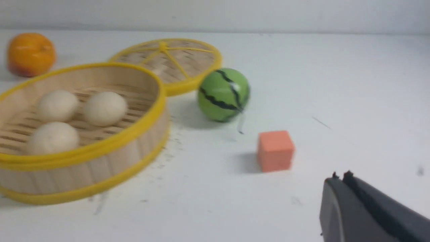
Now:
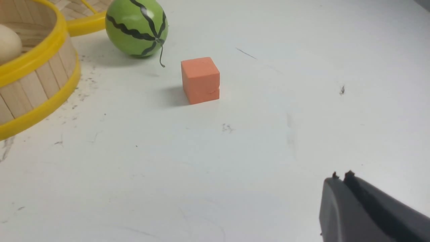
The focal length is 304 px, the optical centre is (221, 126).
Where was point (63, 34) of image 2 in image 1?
[163, 104]
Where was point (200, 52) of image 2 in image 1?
[276, 119]
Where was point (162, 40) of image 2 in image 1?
[242, 108]
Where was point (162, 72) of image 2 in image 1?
[240, 138]
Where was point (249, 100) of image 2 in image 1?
[322, 176]
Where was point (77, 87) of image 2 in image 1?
[165, 147]
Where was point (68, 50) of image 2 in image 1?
[163, 116]
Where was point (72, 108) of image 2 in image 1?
[159, 167]
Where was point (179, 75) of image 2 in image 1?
[254, 142]
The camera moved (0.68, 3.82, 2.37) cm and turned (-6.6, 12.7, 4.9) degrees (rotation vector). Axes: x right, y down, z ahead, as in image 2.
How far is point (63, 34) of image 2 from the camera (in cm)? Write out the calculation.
Match in image 1: (163, 104)
Lens distortion: small
Without the rotation = (163, 104) rotated by (6.6, -12.7, -4.9) degrees = (84, 74)
Parallax in y = 74 − 34 = 40 px
Pixels from centre = 74 − 126 = -52 px
Depth = (focal length × move down − pixels from centre × move ahead) ÷ parallax = (304 × 3.82 − (-52) × 2.37) ÷ 40 = (1161.28 − (-123.24)) ÷ 40 = 1284.52 ÷ 40 = 32.1 cm
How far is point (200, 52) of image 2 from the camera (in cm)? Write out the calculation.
Match in image 1: (276, 119)
Lens distortion: small
Without the rotation = (276, 119) rotated by (6.6, -12.7, -4.9) degrees = (206, 82)
Parallax in y = 82 − 52 = 30 px
Pixels from centre = 82 − 126 = -44 px
Depth = (focal length × move down − pixels from centre × move ahead) ÷ parallax = (304 × 3.82 − (-44) × 2.37) ÷ 30 = (1161.28 − (-104.28)) ÷ 30 = 1265.56 ÷ 30 = 42.2 cm
